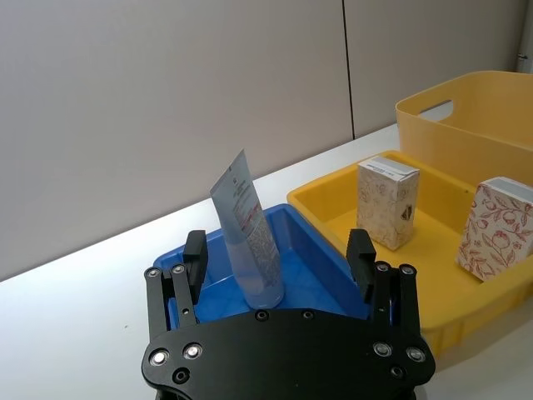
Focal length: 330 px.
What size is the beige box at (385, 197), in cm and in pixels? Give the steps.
Physical size ≈ 9.9 cm
Endpoints: (380, 243), (390, 160)
Size in pixels = √((390 - 380)² + (243 - 160)²) = 84 px
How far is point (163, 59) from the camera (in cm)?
44.5
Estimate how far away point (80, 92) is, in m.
0.424
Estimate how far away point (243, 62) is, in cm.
49.0
